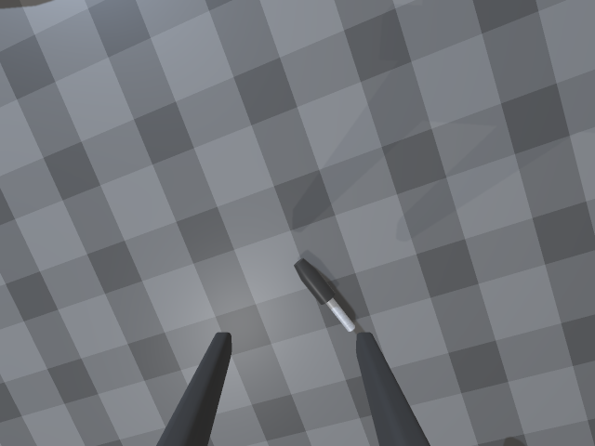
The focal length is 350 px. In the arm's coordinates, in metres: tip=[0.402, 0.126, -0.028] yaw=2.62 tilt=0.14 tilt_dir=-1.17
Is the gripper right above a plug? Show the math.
Plug: at (322, 291)
Spot straight below the gripper: (306, 286)
Error right in the image ≈ 0.008 m
Error up in the image ≈ 0.001 m
Image right, in the arm's axes = (cos(yaw), sin(yaw)) = (cos(2.62), sin(2.62)) = (-0.867, 0.498)
Image up, in the arm's axes = (-sin(yaw), cos(yaw)) = (-0.498, -0.867)
Move = error right × image right + error up × image up = 0.008 × (-0.867, 0.498) + 0.001 × (-0.498, -0.867) = (-0.007, 0.003) m
Goal = tip + move = (0.402, 0.126) + (-0.007, 0.003) = (0.395, 0.129) m
Length of the move = √((-0.007)² + 0.003²) = 0.008 m
Lined up (within 0.02 m)? 0.008 < 0.02, so yes
